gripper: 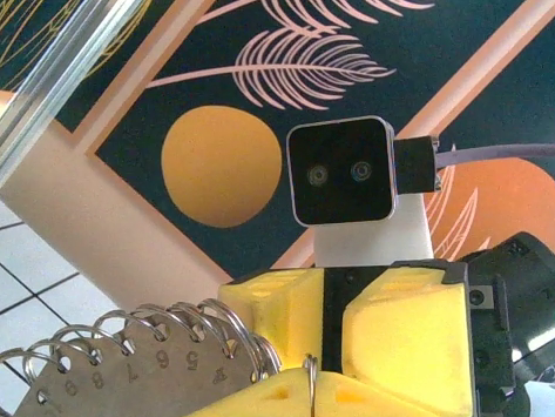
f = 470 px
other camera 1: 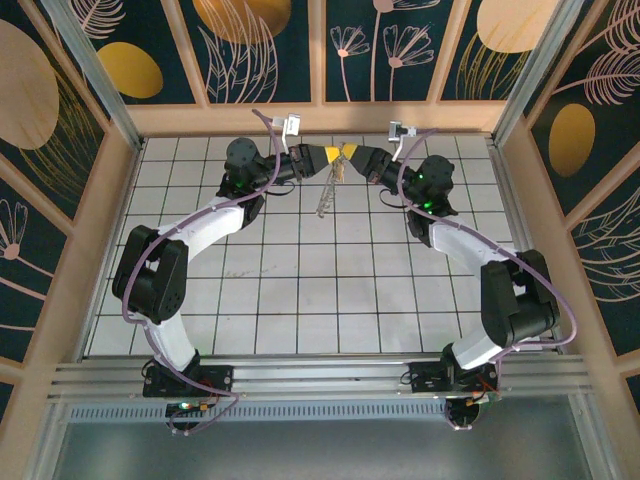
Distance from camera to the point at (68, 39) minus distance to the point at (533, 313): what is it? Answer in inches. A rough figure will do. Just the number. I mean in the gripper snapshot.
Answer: 17
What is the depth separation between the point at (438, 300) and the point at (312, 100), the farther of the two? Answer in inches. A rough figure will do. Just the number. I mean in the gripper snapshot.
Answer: 21
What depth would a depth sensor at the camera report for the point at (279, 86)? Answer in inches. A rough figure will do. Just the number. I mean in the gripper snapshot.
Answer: 26
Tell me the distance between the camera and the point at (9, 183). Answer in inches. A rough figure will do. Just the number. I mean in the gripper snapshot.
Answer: 29
